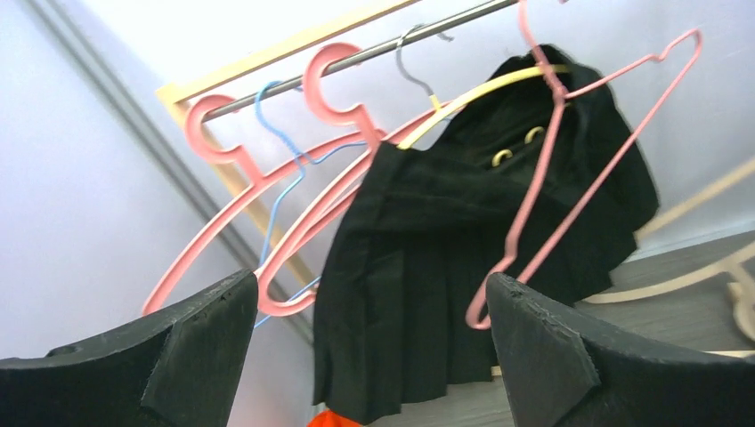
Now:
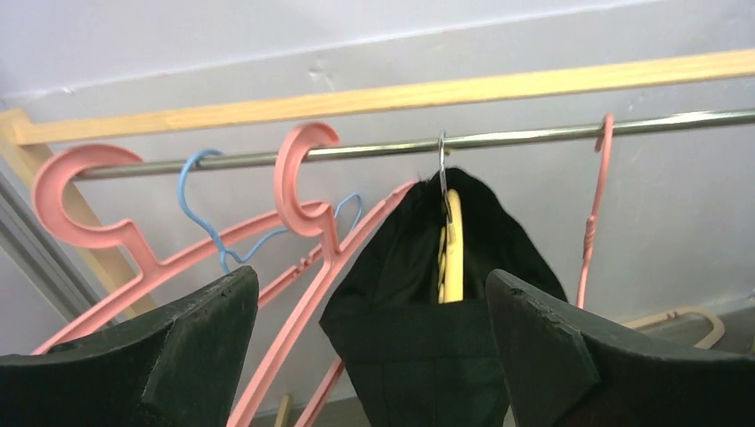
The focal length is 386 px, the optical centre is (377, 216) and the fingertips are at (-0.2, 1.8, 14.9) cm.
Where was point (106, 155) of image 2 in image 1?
[218, 100]
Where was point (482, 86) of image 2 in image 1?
out of view
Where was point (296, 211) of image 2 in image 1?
[326, 110]
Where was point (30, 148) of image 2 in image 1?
[180, 104]
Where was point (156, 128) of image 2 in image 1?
[241, 71]
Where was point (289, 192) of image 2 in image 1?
[317, 97]
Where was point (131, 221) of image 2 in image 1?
[241, 145]
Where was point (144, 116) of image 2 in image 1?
[233, 63]
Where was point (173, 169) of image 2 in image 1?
[253, 97]
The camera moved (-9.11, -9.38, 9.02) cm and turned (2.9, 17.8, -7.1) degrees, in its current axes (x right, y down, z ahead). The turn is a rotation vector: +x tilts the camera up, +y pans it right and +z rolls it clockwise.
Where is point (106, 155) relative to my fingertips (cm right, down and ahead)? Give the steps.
In image 1: (218, 100)
Lens distortion: small
Without the rotation = (218, 100) rotated by (-2.9, -17.8, 7.1) degrees = (75, 70)
Parallax in y = 70 - 155 = -85 px
Pixels from centre = 70 - 216 = -146 px
Depth = (focal length * move down - pixels from centre * move ahead) / parallax = (386 * (-9.38) - (-146) * 9.02) / (-85) = (-3620.68 - (-1316.92)) / (-85) = -2303.76 / (-85) = 27.1 cm
Right of the camera ≈ -19.3 cm
Down from the camera ≈ -4.3 cm
Offset = (right, down, depth) - fingertips = (-19.3, -4.3, 27.1) - (-0.2, 1.8, 14.9) = (-19.1, -6.1, 12.2) cm
Between the fingers? no
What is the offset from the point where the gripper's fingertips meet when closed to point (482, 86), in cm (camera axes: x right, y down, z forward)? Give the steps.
In image 1: out of view, so can't triangulate
Depth ≈ 22.5 cm
Right of the camera = (x - centre x) * depth / focal length = (482 - 377) * 22.5 / 386 = 6.1 cm
Down from the camera = (y - centre y) * depth / focal length = (86 - 216) * 22.5 / 386 = -7.6 cm
Offset = (right, down, depth) - fingertips = (6.1, -7.6, 22.5) - (-0.2, 1.8, 14.9) = (6.3, -9.4, 7.6) cm
Between the fingers? no
